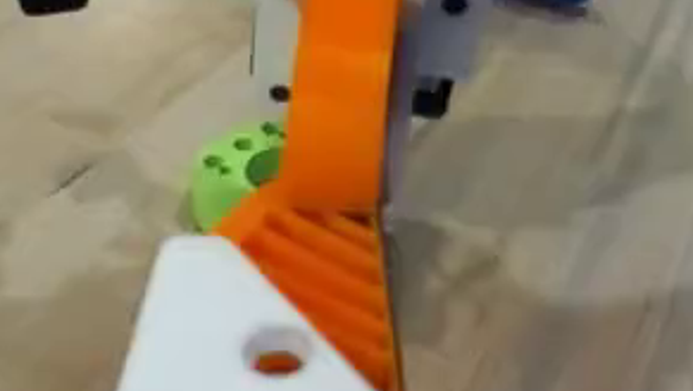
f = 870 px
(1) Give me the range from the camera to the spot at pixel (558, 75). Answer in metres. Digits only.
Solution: 0.536
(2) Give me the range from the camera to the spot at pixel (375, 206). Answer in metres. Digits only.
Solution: 0.164
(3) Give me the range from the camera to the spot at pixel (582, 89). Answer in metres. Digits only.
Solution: 0.525
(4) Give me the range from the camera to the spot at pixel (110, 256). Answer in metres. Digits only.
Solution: 0.397
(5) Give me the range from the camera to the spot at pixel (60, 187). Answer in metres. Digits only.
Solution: 0.433
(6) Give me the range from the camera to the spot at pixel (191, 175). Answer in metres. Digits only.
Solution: 0.414
